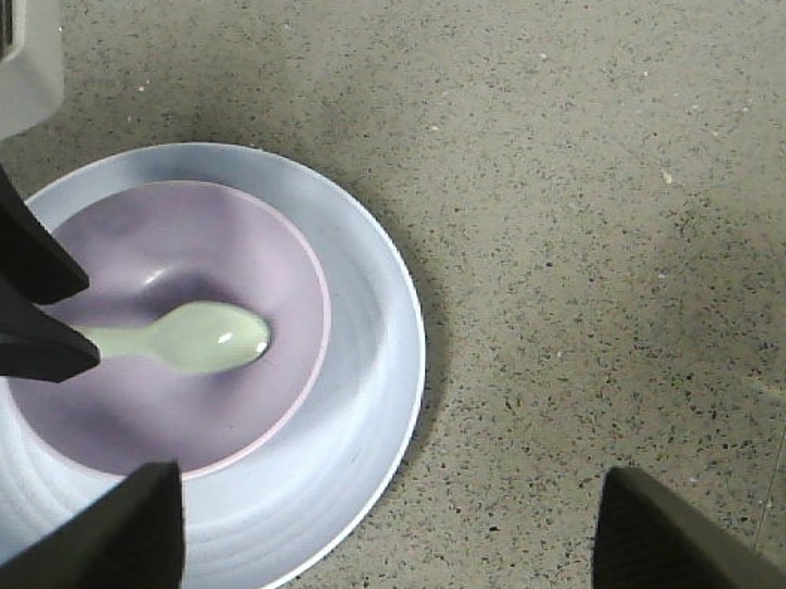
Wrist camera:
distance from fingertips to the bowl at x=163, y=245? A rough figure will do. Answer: 26 cm
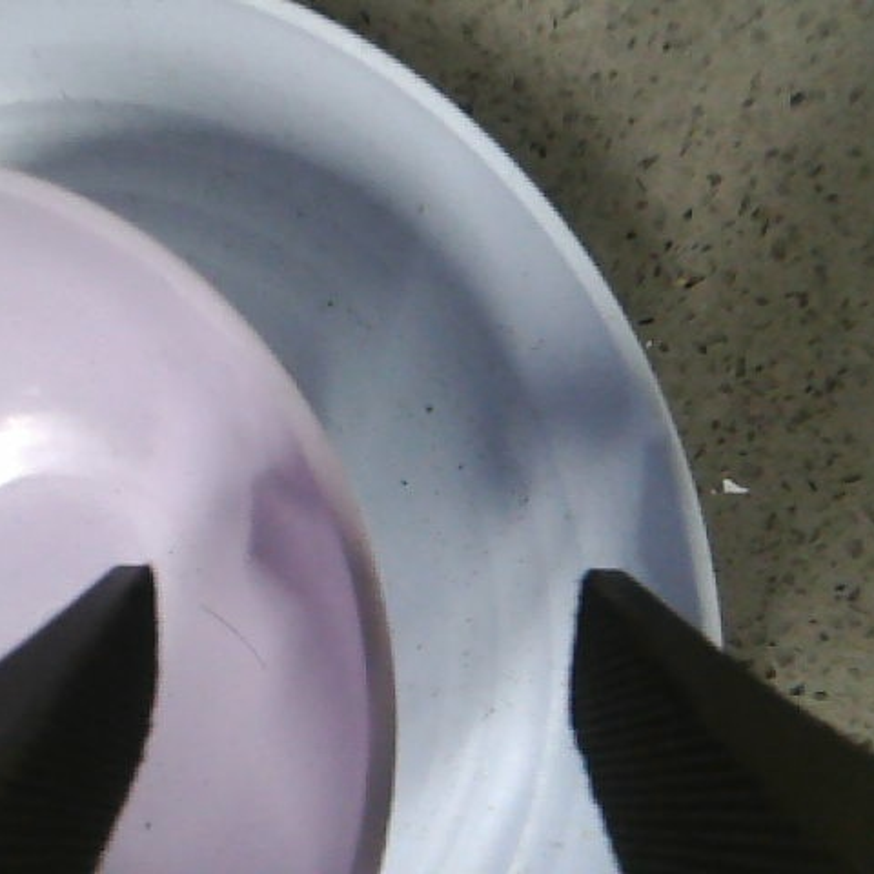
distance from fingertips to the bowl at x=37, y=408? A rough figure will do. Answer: 7 cm
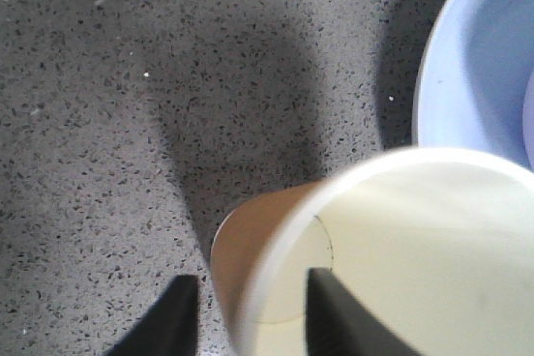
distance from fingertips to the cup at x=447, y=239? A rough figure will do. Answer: 6 cm
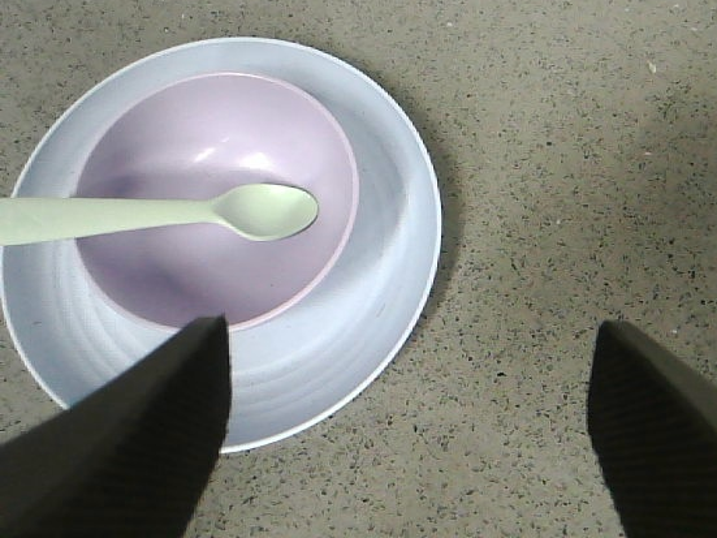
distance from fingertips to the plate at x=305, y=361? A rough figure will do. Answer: 21 cm
